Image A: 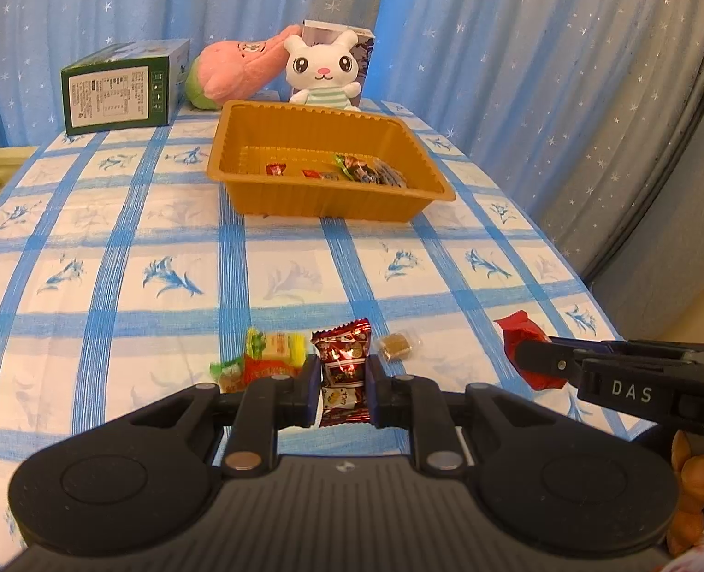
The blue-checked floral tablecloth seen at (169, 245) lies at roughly 310 mm from the camera.
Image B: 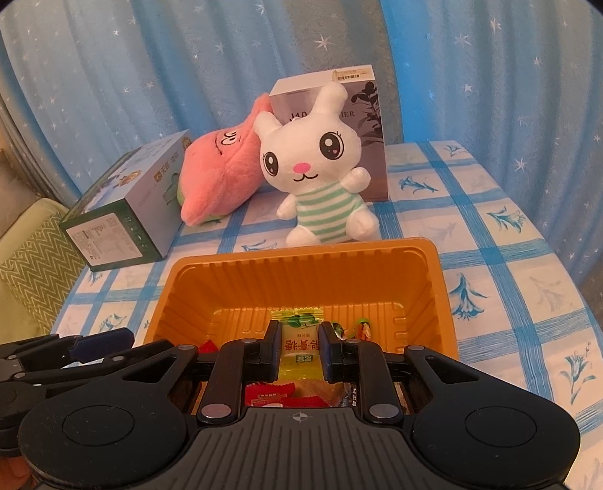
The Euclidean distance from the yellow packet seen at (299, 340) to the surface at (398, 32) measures 561 mm.
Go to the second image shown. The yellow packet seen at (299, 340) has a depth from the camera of 133 mm.
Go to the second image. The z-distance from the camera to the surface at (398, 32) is 410 mm.
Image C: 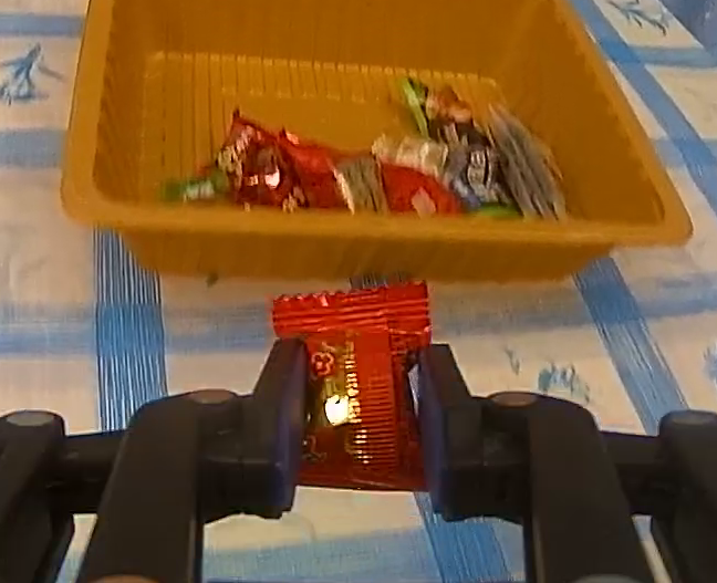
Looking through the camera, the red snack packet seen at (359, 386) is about 157 mm away.
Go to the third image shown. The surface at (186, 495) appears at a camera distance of 81 mm.
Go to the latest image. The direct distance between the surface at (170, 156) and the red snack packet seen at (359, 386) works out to 279 mm.
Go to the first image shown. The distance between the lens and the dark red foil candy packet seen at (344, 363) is 152 mm.
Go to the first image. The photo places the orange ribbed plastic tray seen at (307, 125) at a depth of 465 mm.
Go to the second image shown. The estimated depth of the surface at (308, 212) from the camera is 334 mm.
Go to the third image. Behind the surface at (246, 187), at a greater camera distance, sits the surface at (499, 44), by 103 mm.
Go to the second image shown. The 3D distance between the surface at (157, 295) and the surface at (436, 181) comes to 466 mm.
